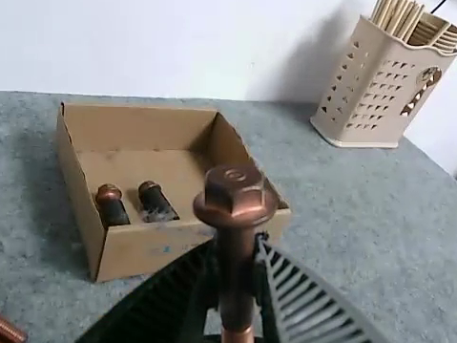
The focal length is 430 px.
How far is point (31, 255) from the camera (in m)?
0.30
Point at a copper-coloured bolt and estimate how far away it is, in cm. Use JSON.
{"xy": [237, 203], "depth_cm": 10.8}
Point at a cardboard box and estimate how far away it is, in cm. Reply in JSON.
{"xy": [124, 145], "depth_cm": 42.5}
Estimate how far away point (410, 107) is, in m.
0.64
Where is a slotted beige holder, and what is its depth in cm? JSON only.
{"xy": [385, 77], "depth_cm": 56.5}
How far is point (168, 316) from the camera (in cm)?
9.8
